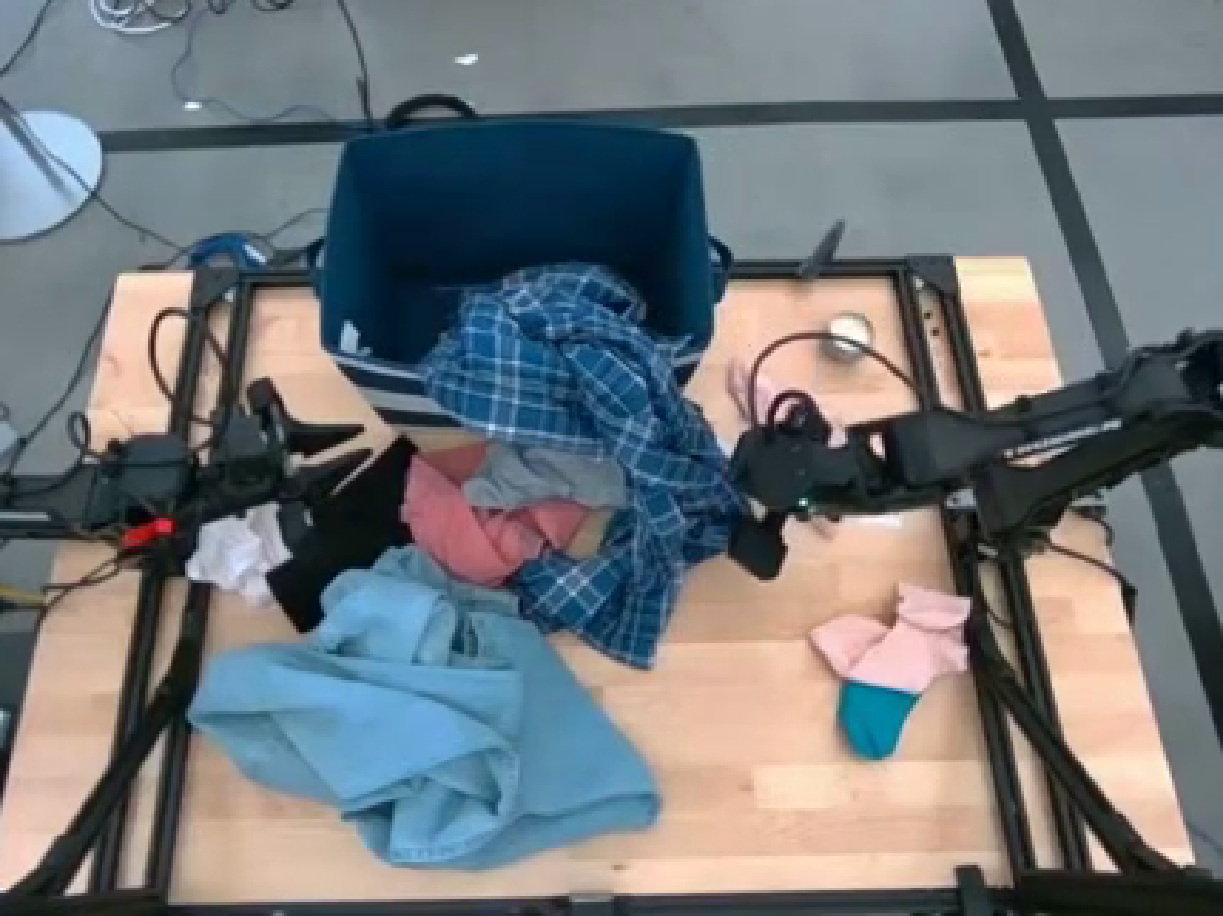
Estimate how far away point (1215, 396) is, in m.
0.716
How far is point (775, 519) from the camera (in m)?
0.908
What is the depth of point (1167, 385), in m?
0.685
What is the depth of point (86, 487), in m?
0.860
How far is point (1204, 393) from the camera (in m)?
0.726
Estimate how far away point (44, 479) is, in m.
0.869
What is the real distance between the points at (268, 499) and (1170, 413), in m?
0.776
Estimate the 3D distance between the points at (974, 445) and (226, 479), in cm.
67.3
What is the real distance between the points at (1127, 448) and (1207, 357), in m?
0.106
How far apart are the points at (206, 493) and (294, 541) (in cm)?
10.4
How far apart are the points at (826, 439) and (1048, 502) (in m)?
0.216
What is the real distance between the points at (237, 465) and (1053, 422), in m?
0.696
